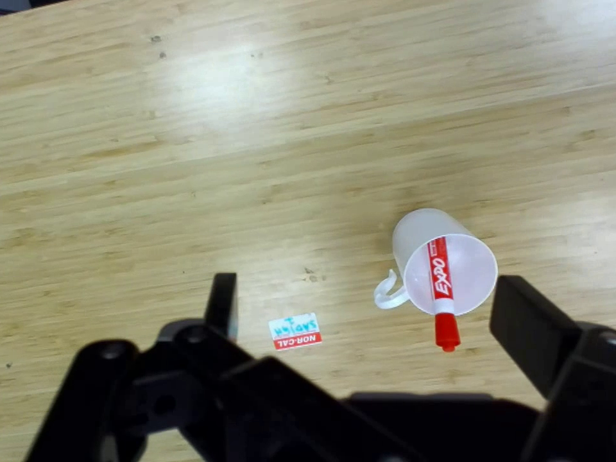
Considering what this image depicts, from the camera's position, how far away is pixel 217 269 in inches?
18.90

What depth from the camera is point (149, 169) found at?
445mm

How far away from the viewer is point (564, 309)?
1.594 ft

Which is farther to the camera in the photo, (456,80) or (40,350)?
(40,350)

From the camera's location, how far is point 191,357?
10.6cm

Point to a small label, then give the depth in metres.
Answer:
(296,331), 0.504 metres

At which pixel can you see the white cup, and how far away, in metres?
(420, 225), 0.414 metres

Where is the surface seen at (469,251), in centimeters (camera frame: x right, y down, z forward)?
(13.2, 1.7, 39.5)

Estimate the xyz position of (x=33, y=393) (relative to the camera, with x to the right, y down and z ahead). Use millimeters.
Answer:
(-325, 192, 538)

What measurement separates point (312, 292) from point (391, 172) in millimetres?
145

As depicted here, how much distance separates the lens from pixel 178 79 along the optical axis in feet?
1.37

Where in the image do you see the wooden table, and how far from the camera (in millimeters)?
(62, 193), 454 millimeters

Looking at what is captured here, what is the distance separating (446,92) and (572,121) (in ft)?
0.37

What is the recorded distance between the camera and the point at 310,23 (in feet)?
1.31

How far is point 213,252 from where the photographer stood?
473 mm

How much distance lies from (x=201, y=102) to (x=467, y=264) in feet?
0.89

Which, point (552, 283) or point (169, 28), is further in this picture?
point (552, 283)

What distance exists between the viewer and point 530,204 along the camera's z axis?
450 millimetres

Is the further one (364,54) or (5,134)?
(5,134)

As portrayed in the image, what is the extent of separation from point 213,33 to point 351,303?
11.42 inches
